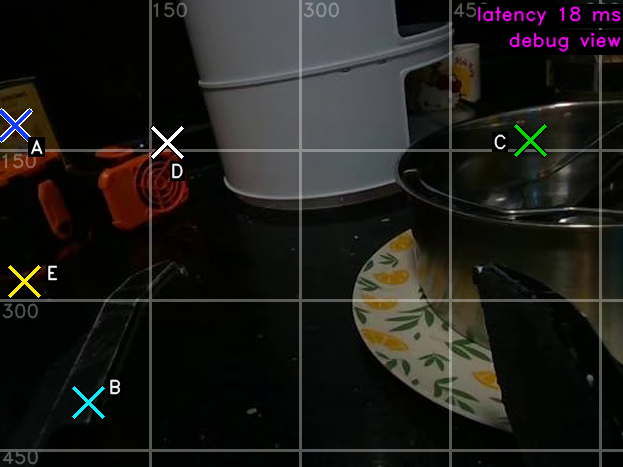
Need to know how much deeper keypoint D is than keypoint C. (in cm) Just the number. 30.9
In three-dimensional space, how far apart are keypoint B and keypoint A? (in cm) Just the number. 49.1
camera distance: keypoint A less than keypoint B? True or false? false
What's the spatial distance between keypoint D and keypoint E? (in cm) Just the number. 24.4
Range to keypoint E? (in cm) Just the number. 38.6
